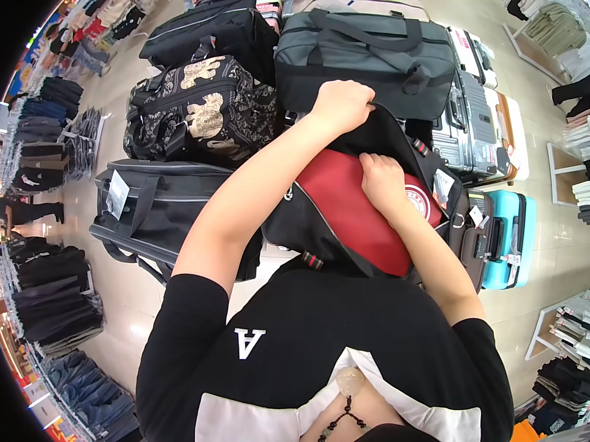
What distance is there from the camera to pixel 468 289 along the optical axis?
0.835ft

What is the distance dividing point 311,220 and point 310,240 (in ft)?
0.118

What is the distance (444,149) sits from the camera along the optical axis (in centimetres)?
57.5

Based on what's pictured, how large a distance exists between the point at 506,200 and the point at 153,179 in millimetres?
1093

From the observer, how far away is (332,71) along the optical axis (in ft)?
1.398

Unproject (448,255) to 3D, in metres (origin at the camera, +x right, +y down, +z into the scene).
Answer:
(0.231, 0.054, 0.283)

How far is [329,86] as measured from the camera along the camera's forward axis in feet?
0.924

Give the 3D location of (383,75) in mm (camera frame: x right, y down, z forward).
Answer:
(187, -332, 405)

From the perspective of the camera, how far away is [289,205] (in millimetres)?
398

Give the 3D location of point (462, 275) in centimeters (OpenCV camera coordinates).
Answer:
(25.1, 8.4, 26.7)

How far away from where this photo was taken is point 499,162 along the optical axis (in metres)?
0.567

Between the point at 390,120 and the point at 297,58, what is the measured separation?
0.272 metres

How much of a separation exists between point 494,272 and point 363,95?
2.701 feet

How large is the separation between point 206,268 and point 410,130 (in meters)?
0.705

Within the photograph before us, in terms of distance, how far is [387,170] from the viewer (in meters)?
0.332

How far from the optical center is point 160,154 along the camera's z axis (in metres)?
0.478

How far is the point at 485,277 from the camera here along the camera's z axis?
24.95 inches
